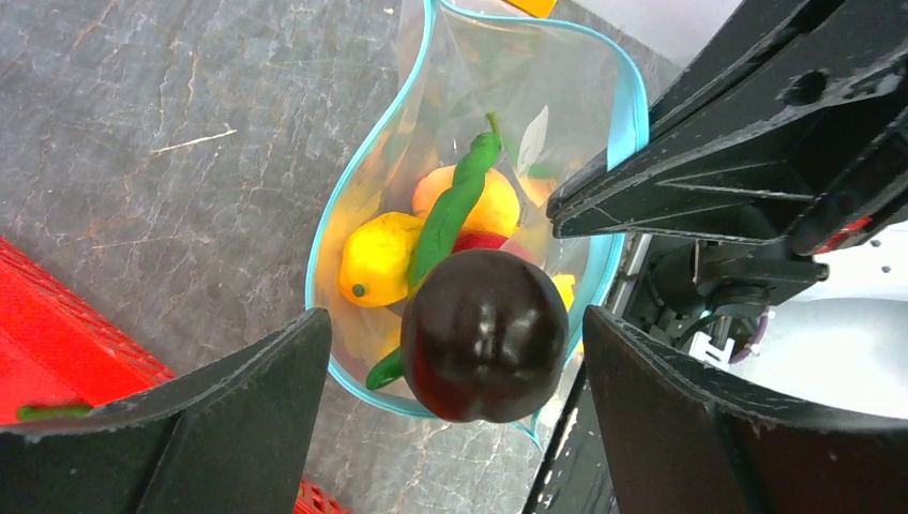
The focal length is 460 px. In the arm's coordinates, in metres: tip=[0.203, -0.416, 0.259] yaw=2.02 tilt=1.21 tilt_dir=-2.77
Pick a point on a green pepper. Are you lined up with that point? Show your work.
Green pepper: pixel (455, 202)
Going straight down, the gripper lands at: (455, 316)
Gap right in the image: about 0.005 m
Gap up in the image: about 0.053 m
Image right, in the arm's axes = (cos(yaw), sin(yaw)) = (cos(2.02), sin(2.02)) = (-0.434, 0.901)
Image up, in the arm's axes = (-sin(yaw), cos(yaw)) = (-0.901, -0.434)
Move = gap right * image right + gap up * image up = 0.005 * (-0.434, 0.901) + 0.053 * (-0.901, -0.434) = (-0.050, -0.018) m
Target = tip + move = (0.203, -0.416) + (-0.050, -0.018) = (0.153, -0.434) m
Length of the move = sqrt((-0.050)^2 + (-0.018)^2) = 0.053 m
Lined up (within 0.02 m)? 0.053 >= 0.02, so no
